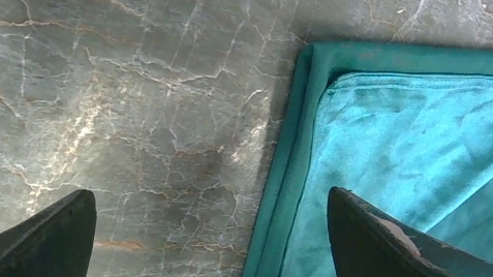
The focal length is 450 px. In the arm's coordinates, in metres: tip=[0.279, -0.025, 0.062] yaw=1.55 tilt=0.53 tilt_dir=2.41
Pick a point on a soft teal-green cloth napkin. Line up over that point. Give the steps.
Soft teal-green cloth napkin: at (443, 129)
Going straight down, the gripper lands at: (164, 131)
Gap right in the picture ≈ 0.164 m
Gap up in the picture ≈ -0.027 m
Picture right, in the arm's axes = (cos(yaw), sin(yaw)) = (cos(1.55), sin(1.55)) = (0.021, 1.000)
Picture up, in the arm's axes = (-sin(yaw), cos(yaw)) = (-1.000, 0.021)
Move = gap right × picture right + gap up × picture up = 0.164 × (0.021, 1.000) + (-0.027) × (-1.000, 0.021) = (0.030, 0.163) m
Goal = tip + move = (0.279, -0.025) + (0.030, 0.163) = (0.309, 0.138) m
Distance to move = √(0.030² + 0.163²) = 0.166 m
Lined up to begin with (within 0.02 m)? 0.166 ≥ 0.02, so no
